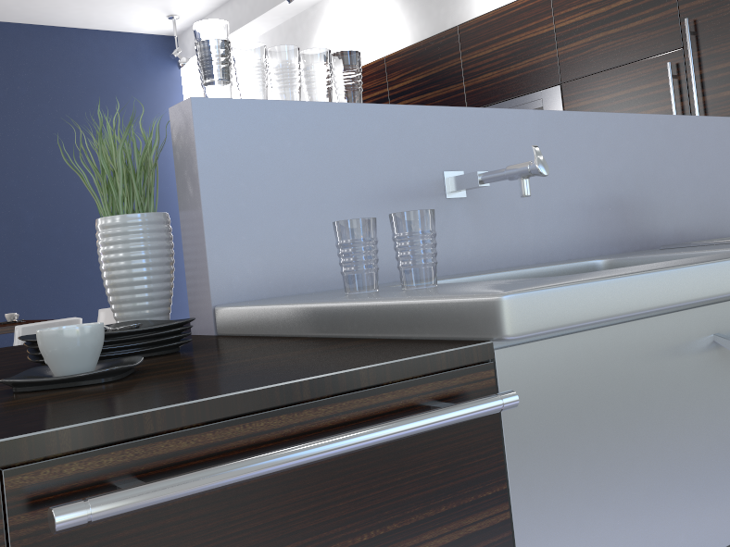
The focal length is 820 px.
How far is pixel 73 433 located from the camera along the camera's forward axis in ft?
2.17

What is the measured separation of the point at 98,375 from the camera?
3.01ft

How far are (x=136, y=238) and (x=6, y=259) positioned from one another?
638cm

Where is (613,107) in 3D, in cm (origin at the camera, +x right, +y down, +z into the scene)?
(141, -94, 467)

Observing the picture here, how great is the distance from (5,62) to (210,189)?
268 inches

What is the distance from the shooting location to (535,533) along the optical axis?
98 centimetres

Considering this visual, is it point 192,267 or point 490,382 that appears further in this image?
point 192,267

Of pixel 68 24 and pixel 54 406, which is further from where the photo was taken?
pixel 68 24

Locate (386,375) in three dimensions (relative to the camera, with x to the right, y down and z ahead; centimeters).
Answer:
(2, 11, 86)

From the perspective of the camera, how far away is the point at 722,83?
164 inches

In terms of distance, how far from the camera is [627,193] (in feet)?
7.56

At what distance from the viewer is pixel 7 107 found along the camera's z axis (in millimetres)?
7373

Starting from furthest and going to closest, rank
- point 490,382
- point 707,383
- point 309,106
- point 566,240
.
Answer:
point 566,240, point 309,106, point 707,383, point 490,382

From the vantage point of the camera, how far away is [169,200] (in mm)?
8286

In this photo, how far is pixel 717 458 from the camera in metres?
1.22

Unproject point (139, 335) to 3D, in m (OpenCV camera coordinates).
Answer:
(-0.32, 0.09, 1.18)

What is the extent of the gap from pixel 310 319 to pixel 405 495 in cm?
44

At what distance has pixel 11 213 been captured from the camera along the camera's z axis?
7.35 m

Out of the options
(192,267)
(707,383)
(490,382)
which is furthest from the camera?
(192,267)

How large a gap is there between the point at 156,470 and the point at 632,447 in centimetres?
67

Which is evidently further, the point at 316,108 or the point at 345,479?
the point at 316,108

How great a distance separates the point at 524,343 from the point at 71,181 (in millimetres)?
7402

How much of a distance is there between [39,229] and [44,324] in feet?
9.91
